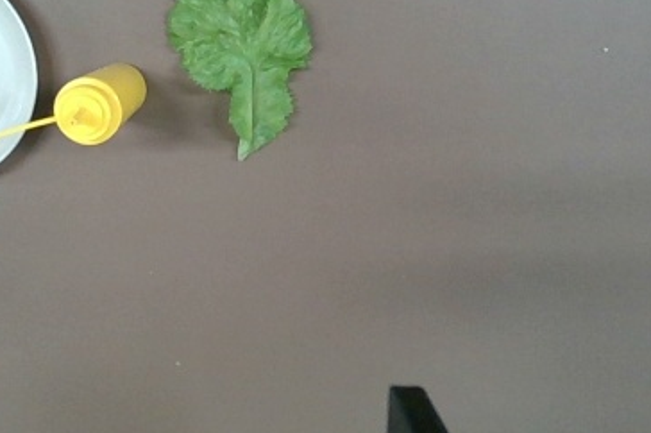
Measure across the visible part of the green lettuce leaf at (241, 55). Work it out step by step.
Real span ≈ 10.7 cm
Edges: (197, 82), (304, 18)
Span in the image = √((304 − 197)² + (82 − 18)²) = 125 px
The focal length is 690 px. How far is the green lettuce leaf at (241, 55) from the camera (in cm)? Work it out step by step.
Distance = focal length × real span / span in the image = 690 × 10.7 / 125 = 59.1 cm
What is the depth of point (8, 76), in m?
0.617
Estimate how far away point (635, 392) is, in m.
0.671
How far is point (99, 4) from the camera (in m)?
0.609
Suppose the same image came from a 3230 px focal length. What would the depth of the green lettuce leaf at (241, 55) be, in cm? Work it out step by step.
Distance = focal length × real span / span in the image = 3230 × 10.7 / 125 = 276.5 cm
